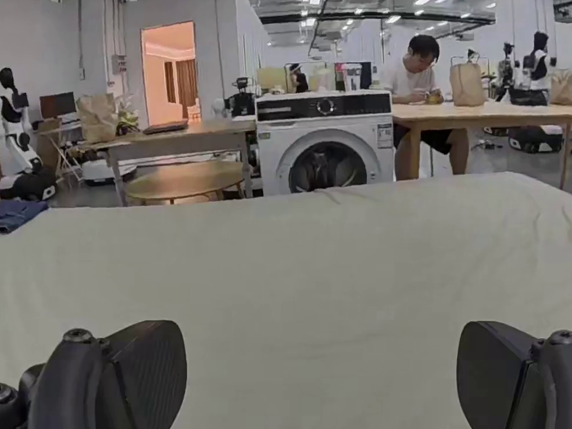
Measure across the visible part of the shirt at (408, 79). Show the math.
Physical span ≈ 34.4 cm
Endpoints: (386, 74), (434, 86)
Span in the image = √((434 − 386)² + (86 − 74)²) = 49 px
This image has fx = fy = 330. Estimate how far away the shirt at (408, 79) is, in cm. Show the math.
Depth = focal length × physical span ÷ span in the image = 330 × 34.4 ÷ 49 = 231.7 cm
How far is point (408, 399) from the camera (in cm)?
28.4
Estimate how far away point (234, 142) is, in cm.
154.7
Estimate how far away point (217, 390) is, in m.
0.305
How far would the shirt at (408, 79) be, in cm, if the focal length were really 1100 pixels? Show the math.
Depth = focal length × physical span ÷ span in the image = 1100 × 34.4 ÷ 49 = 772.2 cm
